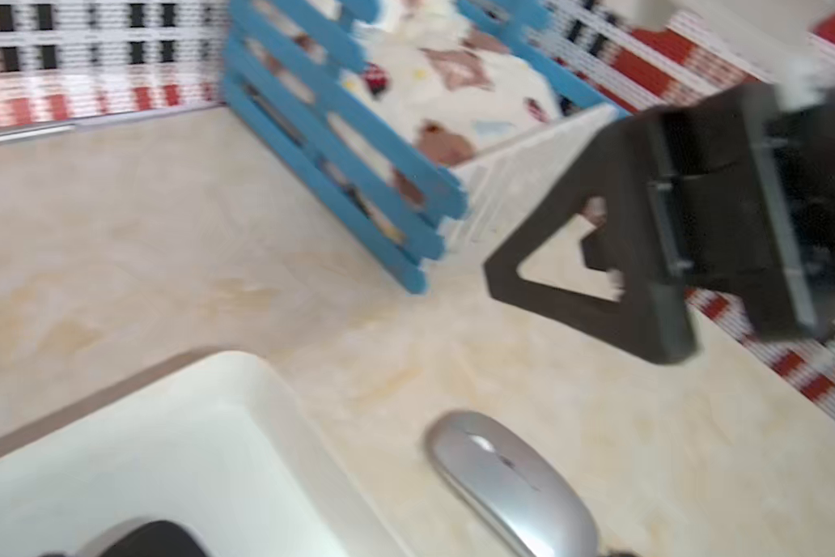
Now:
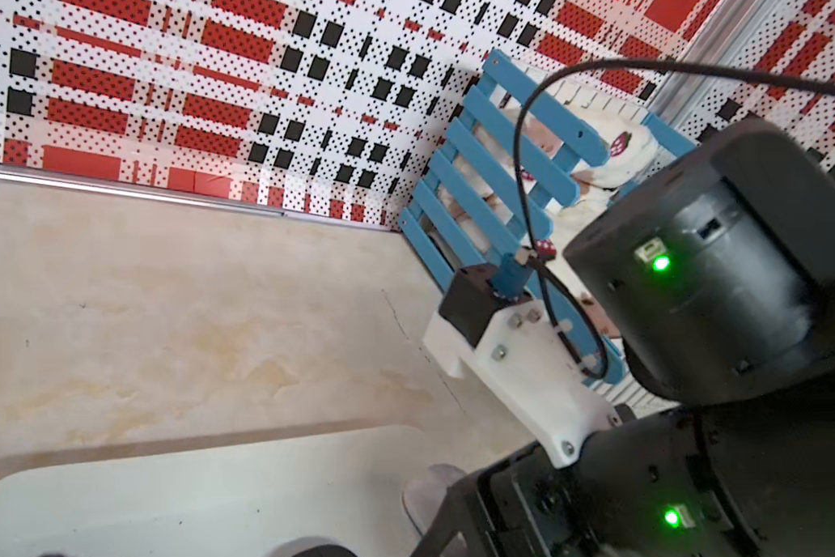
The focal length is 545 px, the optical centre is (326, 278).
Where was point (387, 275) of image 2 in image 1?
[212, 162]
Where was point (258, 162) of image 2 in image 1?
[16, 70]
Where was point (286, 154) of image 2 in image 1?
[48, 49]
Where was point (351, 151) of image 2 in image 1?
[135, 23]
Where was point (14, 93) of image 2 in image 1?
out of view
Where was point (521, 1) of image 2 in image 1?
out of view
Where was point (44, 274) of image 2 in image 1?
out of view
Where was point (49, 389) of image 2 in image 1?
out of view
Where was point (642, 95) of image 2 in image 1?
out of view
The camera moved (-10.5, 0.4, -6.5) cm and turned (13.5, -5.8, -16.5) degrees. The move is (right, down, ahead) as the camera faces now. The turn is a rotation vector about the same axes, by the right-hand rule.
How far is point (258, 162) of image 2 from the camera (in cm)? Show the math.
Match in image 1: (16, 70)
Lens distortion: small, but non-square pixels can throw off triangulation
Estimated depth ≈ 60.8 cm
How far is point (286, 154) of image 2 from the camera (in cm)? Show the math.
Match in image 1: (48, 49)
Lens distortion: small, but non-square pixels can throw off triangulation
Estimated depth ≈ 61.4 cm
